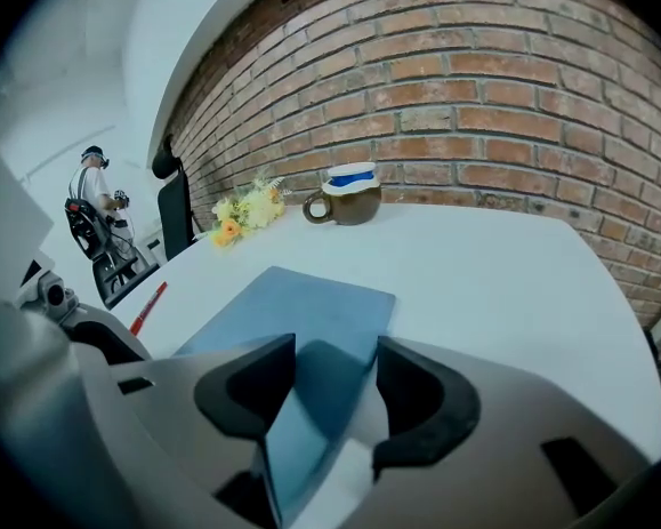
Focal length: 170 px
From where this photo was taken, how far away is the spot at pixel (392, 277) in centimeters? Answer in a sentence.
I'd say 16.7 centimetres.

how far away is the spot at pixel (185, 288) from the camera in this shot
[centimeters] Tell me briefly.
23.9 centimetres from the camera.

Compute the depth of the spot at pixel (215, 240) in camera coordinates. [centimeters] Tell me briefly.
Roughly 32.3 centimetres from the viewpoint.

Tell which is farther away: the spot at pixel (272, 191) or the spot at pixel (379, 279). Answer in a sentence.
The spot at pixel (272, 191) lies farther out.

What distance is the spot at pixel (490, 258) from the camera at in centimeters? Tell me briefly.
14.7 centimetres, roughly.

